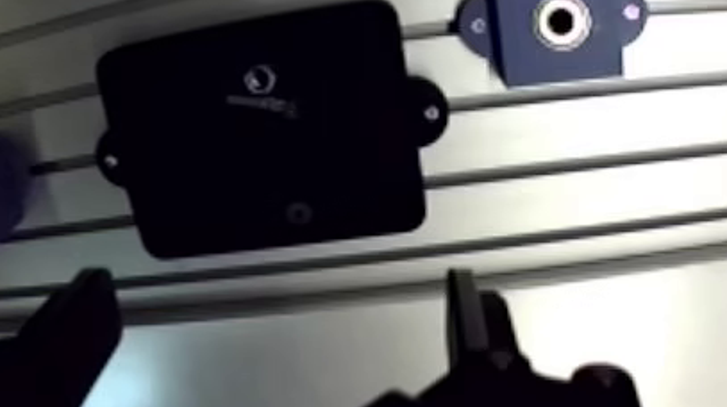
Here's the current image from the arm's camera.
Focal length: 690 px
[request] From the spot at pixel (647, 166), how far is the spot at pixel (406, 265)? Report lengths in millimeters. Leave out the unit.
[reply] 181
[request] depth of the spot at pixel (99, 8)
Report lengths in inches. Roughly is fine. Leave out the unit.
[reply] 17
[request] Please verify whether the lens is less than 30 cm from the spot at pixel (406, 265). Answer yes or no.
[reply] no
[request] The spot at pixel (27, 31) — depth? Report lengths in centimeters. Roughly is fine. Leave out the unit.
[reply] 44
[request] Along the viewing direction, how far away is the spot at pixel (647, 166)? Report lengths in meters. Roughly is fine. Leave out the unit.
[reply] 0.44
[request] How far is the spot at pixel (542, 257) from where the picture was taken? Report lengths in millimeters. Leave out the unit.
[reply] 466
